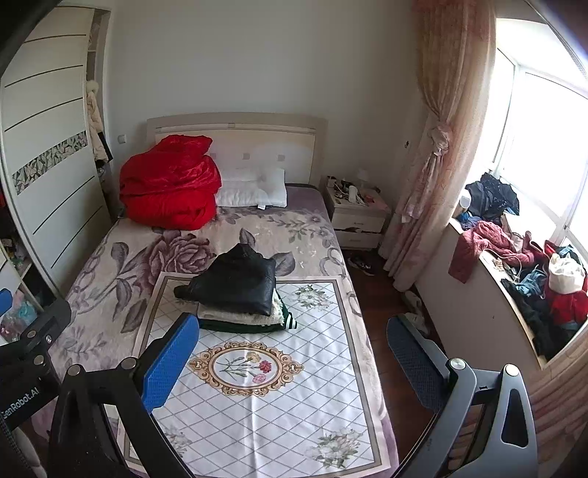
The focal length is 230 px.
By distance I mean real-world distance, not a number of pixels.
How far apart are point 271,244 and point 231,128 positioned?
1.033 m

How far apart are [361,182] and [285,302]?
1481 millimetres

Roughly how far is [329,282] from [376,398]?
59.8cm

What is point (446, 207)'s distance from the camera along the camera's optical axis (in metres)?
1.264

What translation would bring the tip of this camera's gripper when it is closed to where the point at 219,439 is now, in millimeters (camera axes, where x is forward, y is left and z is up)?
(368, 232, -551)

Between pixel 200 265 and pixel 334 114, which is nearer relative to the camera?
pixel 200 265

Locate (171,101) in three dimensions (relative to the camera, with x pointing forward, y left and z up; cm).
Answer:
(135.1, 98.7, 121.6)

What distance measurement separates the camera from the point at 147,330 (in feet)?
2.454

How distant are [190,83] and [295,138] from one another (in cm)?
100.5

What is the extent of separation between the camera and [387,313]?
1535 millimetres

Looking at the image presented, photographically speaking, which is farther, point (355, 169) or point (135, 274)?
point (355, 169)

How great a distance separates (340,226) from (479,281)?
122.8 cm

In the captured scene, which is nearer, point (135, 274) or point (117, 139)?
point (135, 274)

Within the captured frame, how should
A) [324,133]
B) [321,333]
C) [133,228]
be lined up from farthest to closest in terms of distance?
[324,133], [133,228], [321,333]

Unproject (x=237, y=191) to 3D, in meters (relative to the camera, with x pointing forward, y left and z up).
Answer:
(1.559, 0.397, 0.427)

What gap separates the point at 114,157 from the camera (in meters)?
1.514

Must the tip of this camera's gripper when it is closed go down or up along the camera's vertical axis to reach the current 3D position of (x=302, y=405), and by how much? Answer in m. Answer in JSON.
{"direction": "down", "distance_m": 0.481}

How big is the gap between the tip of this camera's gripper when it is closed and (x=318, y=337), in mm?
800

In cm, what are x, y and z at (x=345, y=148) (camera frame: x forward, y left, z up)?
(181.8, -45.7, 90.5)

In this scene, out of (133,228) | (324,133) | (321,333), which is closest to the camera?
(321,333)

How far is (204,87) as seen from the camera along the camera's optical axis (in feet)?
4.396

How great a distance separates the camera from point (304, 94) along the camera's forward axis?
1486 millimetres

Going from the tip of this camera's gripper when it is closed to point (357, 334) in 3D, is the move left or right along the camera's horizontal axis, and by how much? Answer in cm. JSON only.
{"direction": "right", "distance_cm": 27.0}

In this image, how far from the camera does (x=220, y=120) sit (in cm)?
150.1

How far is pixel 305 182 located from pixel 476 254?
4.852ft

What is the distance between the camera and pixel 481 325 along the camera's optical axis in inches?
39.93

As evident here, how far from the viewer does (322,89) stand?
147.1cm
